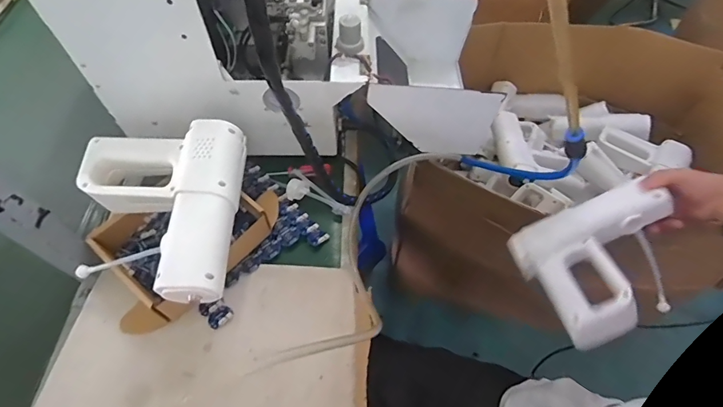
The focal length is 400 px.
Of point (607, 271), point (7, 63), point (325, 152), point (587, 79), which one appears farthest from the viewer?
point (587, 79)

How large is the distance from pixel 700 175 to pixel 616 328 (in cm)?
25.7

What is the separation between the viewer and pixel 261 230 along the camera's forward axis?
0.537 meters

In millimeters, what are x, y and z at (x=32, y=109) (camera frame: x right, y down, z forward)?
(-627, -179, 770)

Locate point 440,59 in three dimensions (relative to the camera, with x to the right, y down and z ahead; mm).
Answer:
(141, -257, 723)

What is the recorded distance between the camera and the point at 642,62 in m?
0.953

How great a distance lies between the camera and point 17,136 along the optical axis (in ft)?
2.470

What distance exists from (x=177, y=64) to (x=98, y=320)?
0.317 meters

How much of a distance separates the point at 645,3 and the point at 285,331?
2374 millimetres

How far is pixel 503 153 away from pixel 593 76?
0.358m

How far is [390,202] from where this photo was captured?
4.421 ft

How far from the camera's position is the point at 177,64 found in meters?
0.480

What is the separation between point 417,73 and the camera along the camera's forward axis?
739 mm

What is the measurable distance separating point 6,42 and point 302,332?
0.771 m

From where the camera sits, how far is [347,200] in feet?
1.612

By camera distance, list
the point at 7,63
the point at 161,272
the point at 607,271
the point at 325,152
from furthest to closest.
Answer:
the point at 7,63 > the point at 325,152 > the point at 607,271 > the point at 161,272

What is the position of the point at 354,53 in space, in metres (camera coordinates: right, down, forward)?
(-0.009, -0.194, 0.522)

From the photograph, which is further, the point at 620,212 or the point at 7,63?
the point at 7,63

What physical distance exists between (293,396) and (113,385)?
203 mm

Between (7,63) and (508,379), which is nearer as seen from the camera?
(508,379)

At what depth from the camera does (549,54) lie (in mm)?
1019

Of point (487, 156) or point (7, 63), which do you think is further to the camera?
point (487, 156)

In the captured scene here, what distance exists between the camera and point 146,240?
0.508 m
